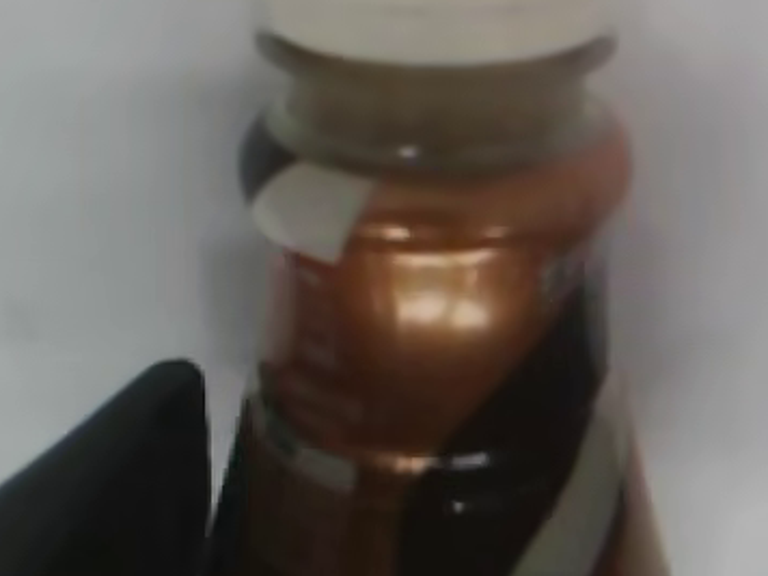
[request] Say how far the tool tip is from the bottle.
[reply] 2.5 cm
